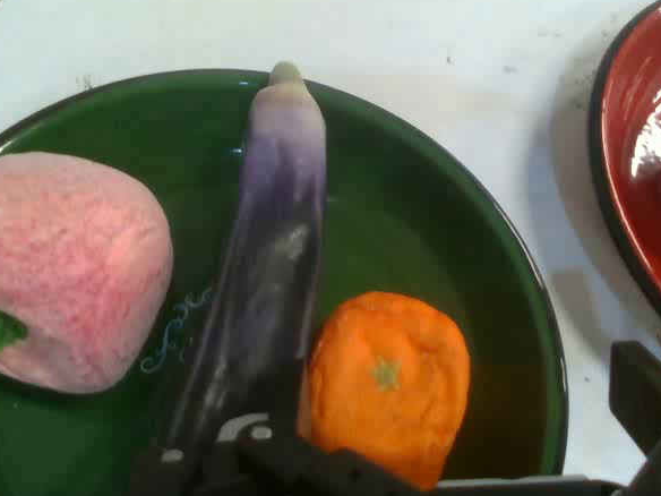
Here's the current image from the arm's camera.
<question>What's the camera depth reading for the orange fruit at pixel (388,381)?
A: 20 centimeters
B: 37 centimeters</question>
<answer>A</answer>
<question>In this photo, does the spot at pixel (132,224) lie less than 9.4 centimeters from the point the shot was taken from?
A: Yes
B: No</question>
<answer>B</answer>
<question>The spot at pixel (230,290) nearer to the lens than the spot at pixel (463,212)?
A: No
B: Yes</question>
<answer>B</answer>
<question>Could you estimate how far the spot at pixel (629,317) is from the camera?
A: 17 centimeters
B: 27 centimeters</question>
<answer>B</answer>
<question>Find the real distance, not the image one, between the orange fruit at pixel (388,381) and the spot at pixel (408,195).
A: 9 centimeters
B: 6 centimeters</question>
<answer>A</answer>
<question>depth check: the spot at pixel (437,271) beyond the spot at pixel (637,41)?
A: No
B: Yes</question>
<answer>A</answer>
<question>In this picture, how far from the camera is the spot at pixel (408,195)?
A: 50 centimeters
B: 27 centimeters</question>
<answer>B</answer>
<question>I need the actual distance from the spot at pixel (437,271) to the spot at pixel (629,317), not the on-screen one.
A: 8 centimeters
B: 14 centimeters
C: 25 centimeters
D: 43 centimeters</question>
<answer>A</answer>
